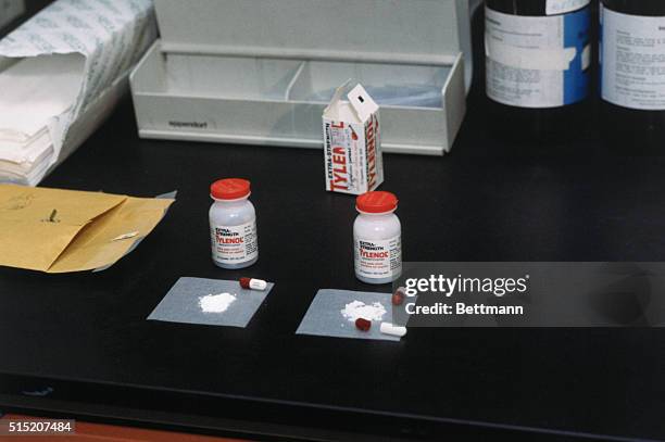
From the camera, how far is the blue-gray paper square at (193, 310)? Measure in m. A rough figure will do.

About 1.28 m

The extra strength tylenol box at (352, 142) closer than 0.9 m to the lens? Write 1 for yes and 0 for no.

0

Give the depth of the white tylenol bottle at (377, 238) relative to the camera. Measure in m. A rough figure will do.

About 1.28 m

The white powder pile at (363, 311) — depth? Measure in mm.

About 1260 mm

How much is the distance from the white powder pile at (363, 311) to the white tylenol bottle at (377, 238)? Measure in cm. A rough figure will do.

About 6 cm

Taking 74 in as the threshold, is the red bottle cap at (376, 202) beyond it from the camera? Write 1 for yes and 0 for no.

0

